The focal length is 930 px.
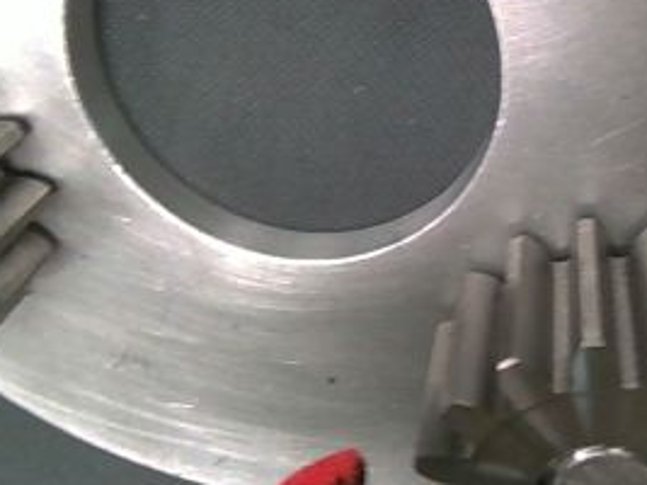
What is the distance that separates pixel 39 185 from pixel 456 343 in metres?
0.052

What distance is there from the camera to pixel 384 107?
0.359 feet

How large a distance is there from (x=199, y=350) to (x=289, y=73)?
0.126 feet

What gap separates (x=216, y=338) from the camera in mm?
124

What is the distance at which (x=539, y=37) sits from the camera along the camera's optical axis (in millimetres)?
96

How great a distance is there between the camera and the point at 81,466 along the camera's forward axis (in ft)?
0.492

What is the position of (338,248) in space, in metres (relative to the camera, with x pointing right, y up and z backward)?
(0.002, -0.001, -0.117)

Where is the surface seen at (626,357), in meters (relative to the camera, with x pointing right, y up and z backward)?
(0.030, -0.011, -0.089)

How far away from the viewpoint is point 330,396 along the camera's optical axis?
12.5 centimetres

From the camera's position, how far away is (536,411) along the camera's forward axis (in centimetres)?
9.1

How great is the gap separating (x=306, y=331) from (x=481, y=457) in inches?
1.33

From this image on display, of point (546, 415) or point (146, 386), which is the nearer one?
point (546, 415)

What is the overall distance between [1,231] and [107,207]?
1.3cm

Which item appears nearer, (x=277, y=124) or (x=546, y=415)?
(x=546, y=415)

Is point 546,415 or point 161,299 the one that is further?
point 161,299

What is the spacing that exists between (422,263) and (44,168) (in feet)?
0.150

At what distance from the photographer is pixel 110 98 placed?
114 millimetres

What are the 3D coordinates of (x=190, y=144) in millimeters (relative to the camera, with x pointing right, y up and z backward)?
(-16, 12, -117)

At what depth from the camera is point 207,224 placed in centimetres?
11.8

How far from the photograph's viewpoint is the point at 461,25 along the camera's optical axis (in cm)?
10.2

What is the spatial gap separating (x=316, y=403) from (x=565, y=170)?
0.153 ft
